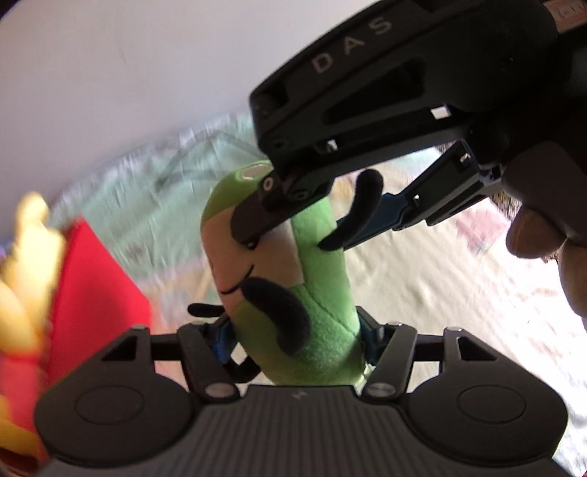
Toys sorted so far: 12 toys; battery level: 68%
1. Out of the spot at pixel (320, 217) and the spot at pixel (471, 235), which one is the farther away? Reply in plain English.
From the camera's viewpoint, the farther of the spot at pixel (320, 217) and the spot at pixel (471, 235) is the spot at pixel (471, 235).
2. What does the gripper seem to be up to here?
It seems to be picking up or moving a soft toy.
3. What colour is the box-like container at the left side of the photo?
Red
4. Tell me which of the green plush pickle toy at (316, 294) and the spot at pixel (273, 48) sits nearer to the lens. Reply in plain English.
Out of the green plush pickle toy at (316, 294) and the spot at pixel (273, 48), closest to the camera is the green plush pickle toy at (316, 294).
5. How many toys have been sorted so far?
12 toys
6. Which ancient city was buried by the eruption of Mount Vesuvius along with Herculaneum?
Pompeii
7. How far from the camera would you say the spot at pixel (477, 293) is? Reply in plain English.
Along the camera's viewing axis, the spot at pixel (477, 293) is 22.8cm out.
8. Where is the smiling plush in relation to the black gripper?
The smiling plush is between the black gripper's jaws.
